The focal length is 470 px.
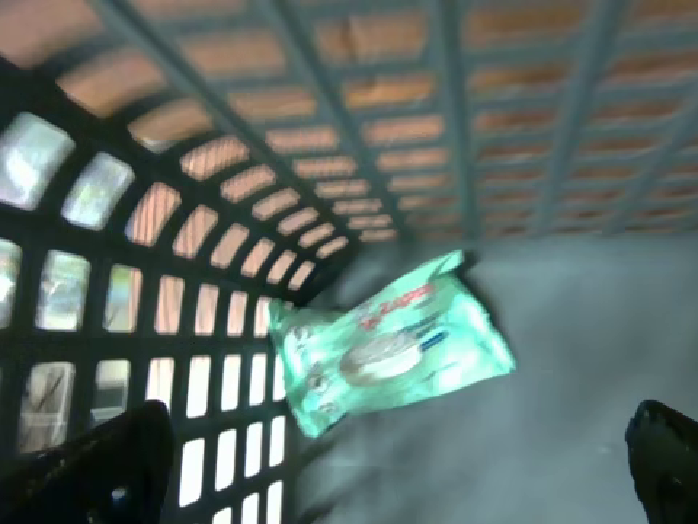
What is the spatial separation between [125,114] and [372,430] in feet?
0.686

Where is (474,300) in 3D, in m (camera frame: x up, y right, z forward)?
(-0.021, 0.070, 0.255)

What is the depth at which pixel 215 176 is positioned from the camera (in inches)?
7.32

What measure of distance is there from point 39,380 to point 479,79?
15.5 cm

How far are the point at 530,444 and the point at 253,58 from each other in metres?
0.234

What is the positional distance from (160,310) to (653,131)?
0.189 m

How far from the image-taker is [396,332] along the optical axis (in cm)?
24.4

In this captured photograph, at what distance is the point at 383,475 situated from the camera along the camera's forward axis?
0.890 feet

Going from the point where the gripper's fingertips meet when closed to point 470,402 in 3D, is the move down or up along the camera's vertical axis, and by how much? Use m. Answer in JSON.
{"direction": "down", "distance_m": 0.046}

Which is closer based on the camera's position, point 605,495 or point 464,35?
point 464,35

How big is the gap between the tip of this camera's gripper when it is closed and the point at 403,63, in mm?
91

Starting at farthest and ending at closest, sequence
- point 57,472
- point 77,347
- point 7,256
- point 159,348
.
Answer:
point 159,348 → point 77,347 → point 7,256 → point 57,472

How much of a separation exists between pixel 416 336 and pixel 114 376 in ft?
0.451

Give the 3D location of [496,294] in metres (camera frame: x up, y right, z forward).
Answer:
(-0.019, 0.086, 0.269)

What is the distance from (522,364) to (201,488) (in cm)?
17.4

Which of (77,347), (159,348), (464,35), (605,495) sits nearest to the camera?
(464,35)

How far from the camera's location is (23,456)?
0.144 m

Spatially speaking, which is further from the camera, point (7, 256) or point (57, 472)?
point (7, 256)

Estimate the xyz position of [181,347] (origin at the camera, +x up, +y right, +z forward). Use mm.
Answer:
(-35, -68, 202)

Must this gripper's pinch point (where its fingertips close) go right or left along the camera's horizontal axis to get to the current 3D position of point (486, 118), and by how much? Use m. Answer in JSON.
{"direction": "right", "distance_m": 0.035}

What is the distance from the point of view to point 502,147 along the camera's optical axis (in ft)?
0.530

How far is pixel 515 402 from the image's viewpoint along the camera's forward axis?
0.842 feet

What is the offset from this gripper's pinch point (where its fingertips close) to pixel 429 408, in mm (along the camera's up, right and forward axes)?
(-51, 38, 175)

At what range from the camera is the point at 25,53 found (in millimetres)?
123

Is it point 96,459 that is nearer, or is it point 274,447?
point 96,459

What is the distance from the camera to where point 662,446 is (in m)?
0.075

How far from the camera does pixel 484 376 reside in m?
0.253
